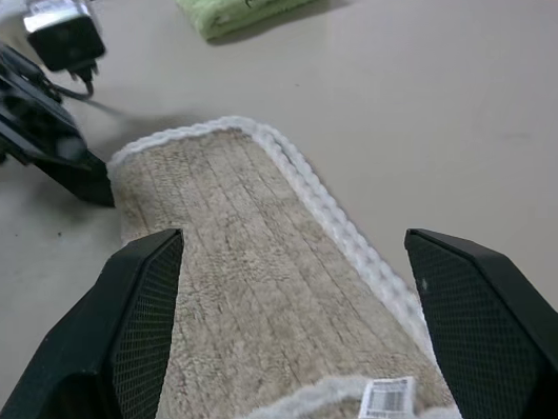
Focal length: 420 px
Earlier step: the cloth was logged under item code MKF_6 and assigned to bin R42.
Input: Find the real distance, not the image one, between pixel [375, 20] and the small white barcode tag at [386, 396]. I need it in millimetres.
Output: 349
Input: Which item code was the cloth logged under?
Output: The cloth was logged under item code MKF_6.
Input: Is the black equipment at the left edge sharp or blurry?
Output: Somewhat blurry
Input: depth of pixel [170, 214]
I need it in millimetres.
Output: 240
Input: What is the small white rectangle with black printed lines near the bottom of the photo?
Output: It is a tag with a barcode on it.
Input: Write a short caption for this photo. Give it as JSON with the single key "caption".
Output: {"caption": "A beige cloth with a white border lies on a pale surface, seen between two dark gripper fingers."}
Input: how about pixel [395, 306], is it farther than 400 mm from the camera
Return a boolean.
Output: False
